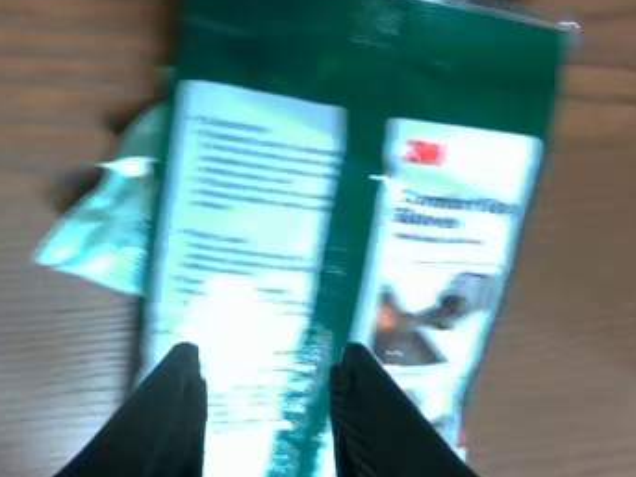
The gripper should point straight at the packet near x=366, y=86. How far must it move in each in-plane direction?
35 millimetres right, 8 millimetres up.
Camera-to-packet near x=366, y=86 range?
196 millimetres.
